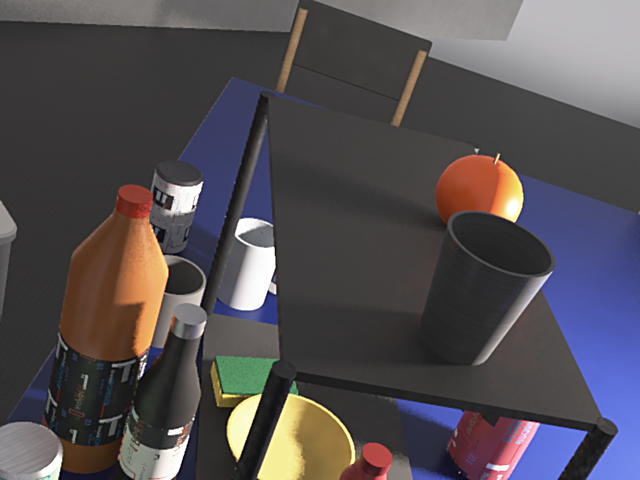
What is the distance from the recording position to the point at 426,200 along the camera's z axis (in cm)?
87.4

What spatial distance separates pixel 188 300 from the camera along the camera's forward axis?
1.042m

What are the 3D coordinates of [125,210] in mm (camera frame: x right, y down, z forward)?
(-168, -25, 749)

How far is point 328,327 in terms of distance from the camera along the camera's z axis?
65.1 centimetres

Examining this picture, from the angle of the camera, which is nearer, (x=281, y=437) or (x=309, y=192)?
(x=309, y=192)

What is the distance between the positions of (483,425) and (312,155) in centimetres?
37.5

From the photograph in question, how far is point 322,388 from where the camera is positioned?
3.554ft

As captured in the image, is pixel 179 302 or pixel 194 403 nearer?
pixel 194 403

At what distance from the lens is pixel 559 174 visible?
4331mm

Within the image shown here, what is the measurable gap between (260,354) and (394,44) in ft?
5.609

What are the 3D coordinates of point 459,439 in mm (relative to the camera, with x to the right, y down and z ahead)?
(166, 237, 1033)

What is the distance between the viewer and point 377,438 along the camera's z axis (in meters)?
1.038

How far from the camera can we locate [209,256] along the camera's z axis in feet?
4.146

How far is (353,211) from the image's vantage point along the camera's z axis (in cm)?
81.1

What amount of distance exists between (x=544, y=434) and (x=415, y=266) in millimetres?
504

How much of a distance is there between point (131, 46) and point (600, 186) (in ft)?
7.867

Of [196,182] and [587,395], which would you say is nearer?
[587,395]
